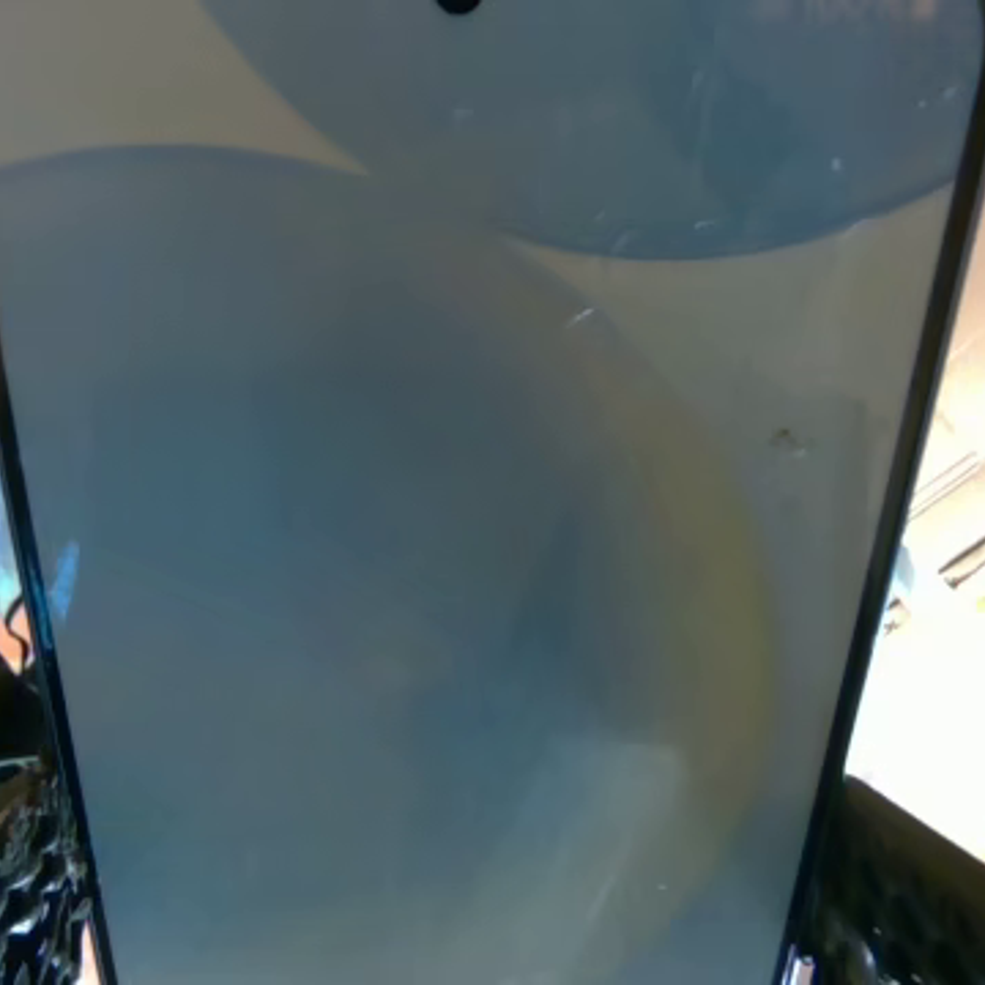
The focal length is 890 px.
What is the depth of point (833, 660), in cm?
7.6
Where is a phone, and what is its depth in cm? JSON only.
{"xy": [461, 277], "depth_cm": 6.7}
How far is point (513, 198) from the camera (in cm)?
6.5
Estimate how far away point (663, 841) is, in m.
0.083
